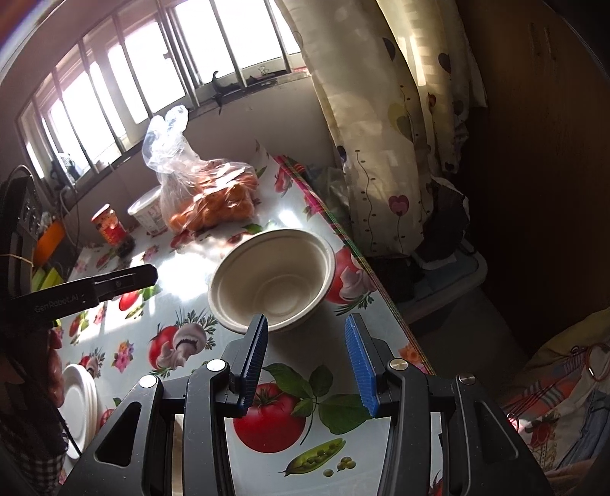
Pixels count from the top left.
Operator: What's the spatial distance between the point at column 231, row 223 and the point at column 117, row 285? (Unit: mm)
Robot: Just about 295 millimetres.
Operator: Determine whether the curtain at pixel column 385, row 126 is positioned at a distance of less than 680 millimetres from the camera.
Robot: Yes
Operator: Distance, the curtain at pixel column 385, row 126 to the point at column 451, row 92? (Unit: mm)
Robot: approx 399 millimetres
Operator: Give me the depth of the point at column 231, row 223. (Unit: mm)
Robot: Its depth is about 416 millimetres.
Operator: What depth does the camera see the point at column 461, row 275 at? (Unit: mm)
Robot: 561 millimetres.
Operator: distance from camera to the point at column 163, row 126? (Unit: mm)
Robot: Around 300 millimetres.
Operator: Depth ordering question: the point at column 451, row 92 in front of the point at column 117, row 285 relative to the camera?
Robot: No
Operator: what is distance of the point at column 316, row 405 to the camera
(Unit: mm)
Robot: It's 170 millimetres away.
